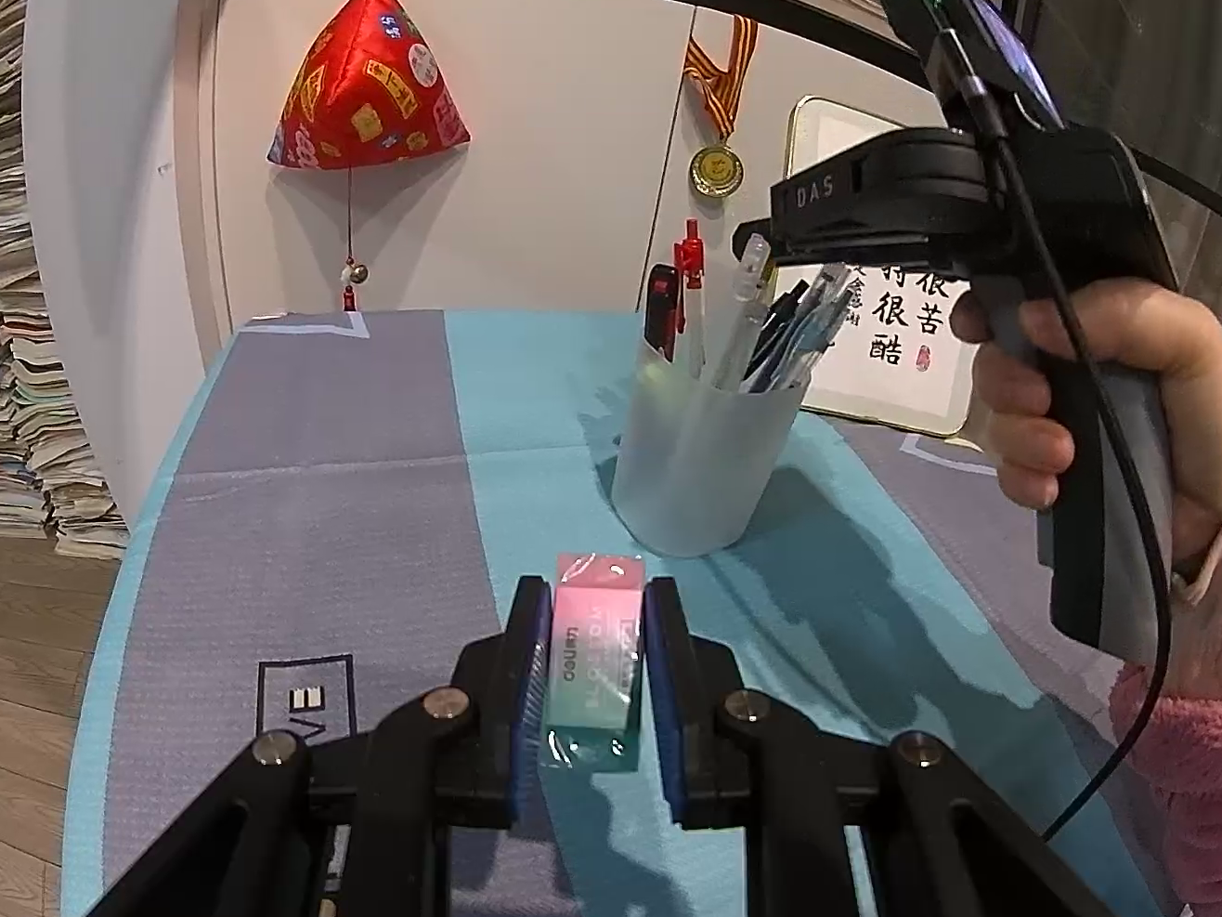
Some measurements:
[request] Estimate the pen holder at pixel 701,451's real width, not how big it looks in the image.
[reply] ~6.9 centimeters
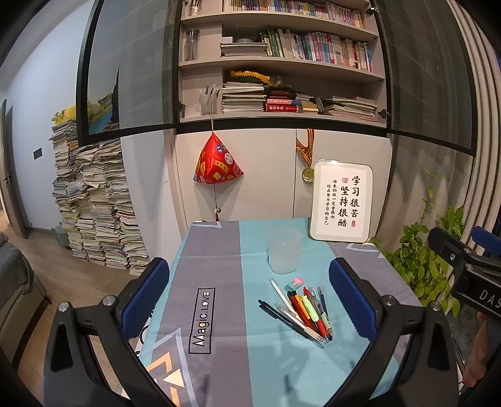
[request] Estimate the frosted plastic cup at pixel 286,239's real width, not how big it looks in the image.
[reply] ~7.0 centimeters
